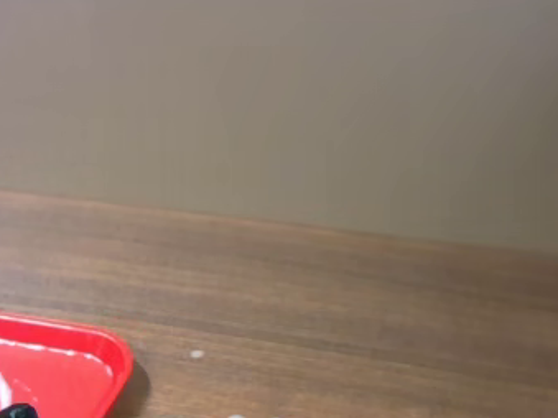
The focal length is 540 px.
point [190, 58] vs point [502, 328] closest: Point [502, 328]
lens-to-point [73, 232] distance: 0.58 m
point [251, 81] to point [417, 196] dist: 0.22 m
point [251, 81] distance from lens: 0.58 m
